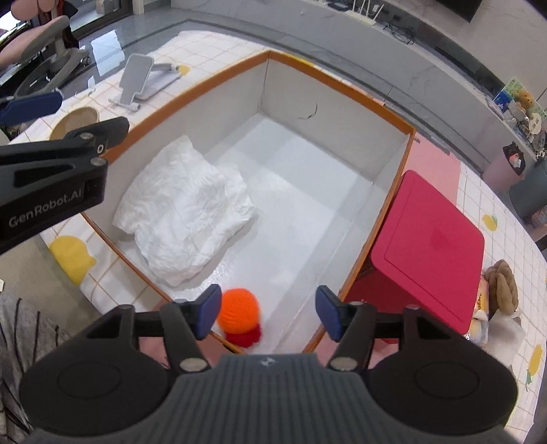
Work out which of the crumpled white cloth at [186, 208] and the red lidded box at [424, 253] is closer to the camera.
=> It looks like the red lidded box is nearer.
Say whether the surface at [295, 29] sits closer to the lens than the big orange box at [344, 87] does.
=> no
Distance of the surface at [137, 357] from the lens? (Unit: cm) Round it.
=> It's about 5 centimetres away.
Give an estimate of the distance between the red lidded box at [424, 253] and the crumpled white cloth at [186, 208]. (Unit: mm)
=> ~222 millimetres
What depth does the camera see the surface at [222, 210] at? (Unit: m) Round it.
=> Its depth is about 0.27 metres.
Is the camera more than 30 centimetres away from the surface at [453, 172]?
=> yes
